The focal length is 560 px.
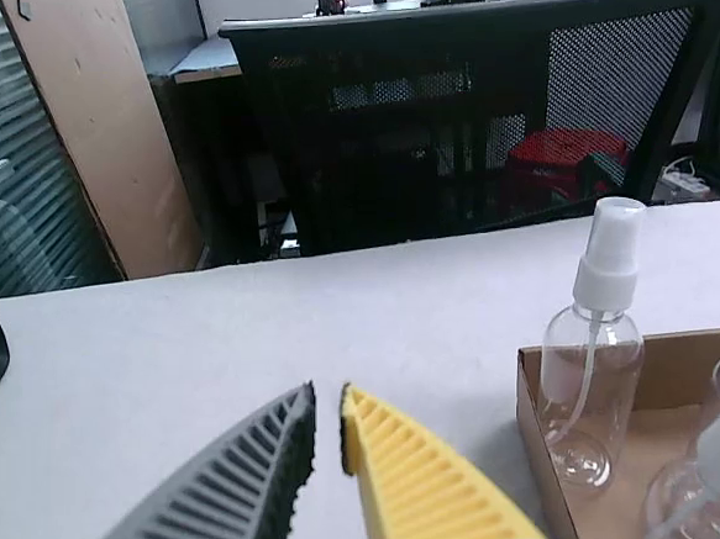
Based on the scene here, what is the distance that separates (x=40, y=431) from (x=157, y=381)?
0.260 feet

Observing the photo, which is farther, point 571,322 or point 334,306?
point 334,306

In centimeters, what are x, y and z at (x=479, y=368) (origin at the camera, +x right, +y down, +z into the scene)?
(7.4, 6.1, 34.4)

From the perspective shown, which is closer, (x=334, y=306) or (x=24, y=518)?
(x=24, y=518)

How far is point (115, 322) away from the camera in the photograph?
460 mm

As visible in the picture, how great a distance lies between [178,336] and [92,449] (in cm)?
10.6

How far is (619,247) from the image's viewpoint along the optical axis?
21.8 centimetres

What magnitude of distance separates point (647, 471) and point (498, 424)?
74mm

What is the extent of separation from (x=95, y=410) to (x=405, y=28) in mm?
459

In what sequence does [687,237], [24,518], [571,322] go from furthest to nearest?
[687,237] → [24,518] → [571,322]

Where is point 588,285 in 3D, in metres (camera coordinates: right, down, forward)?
(0.094, 0.007, 0.229)

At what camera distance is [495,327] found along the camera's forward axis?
14.67 inches

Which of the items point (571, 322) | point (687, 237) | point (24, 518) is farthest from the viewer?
point (687, 237)

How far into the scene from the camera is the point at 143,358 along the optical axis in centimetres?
41.4

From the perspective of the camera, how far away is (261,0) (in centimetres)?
201.5

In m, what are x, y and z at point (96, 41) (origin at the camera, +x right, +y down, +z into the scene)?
(-0.551, -0.478, 1.181)

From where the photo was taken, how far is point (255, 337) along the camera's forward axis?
410 mm

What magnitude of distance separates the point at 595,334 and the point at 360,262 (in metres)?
0.261

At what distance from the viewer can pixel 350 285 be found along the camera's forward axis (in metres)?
0.444

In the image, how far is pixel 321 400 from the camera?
1.135 ft

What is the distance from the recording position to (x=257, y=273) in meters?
0.486

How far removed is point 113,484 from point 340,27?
0.475m

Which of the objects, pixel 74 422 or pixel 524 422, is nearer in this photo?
pixel 524 422
